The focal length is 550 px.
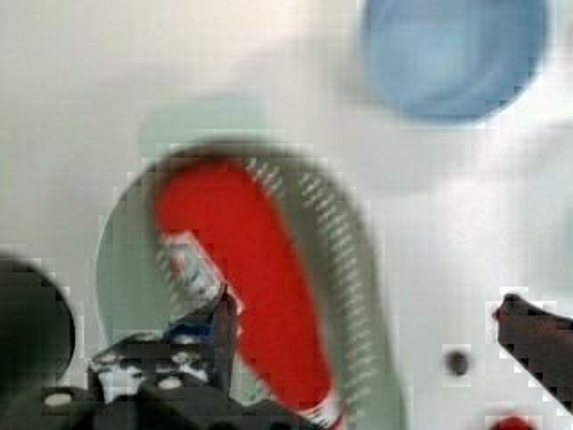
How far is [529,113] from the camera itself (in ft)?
1.23

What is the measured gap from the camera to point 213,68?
1.239 feet

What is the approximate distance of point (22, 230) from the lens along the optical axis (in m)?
0.35

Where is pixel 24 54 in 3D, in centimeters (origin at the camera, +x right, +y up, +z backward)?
(-17.3, 10.6, -35.6)

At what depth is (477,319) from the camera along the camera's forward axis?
388mm

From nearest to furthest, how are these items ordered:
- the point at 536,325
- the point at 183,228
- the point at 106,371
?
the point at 106,371 → the point at 536,325 → the point at 183,228

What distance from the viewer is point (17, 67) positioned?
0.35 meters

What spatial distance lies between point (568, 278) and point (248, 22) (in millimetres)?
278

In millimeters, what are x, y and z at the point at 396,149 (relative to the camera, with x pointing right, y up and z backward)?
(75, 45, -382)

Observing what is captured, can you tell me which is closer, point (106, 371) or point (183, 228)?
point (106, 371)

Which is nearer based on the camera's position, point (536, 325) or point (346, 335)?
point (536, 325)

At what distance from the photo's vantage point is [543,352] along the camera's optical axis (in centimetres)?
15.1

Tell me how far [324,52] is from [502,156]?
0.14m

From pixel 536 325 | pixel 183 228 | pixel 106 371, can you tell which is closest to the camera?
pixel 106 371

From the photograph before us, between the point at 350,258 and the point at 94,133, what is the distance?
189mm

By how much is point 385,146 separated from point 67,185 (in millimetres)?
215

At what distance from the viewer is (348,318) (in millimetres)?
364

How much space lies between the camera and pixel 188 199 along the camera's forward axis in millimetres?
344

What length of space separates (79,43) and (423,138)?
24.1 cm

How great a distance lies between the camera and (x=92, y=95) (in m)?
0.36

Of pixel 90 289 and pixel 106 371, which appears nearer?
pixel 106 371

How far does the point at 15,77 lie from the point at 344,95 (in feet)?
0.72

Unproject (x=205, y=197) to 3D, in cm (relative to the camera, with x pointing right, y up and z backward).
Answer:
(-5.1, 1.1, -34.5)
